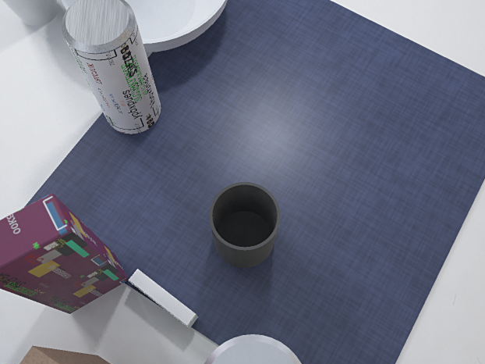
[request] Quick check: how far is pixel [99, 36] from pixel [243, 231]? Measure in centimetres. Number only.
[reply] 19.8
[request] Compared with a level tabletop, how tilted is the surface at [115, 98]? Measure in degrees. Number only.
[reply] 90
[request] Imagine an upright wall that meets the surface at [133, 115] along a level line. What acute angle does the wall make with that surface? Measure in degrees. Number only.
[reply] 0
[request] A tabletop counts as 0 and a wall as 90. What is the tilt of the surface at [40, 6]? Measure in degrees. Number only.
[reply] 81
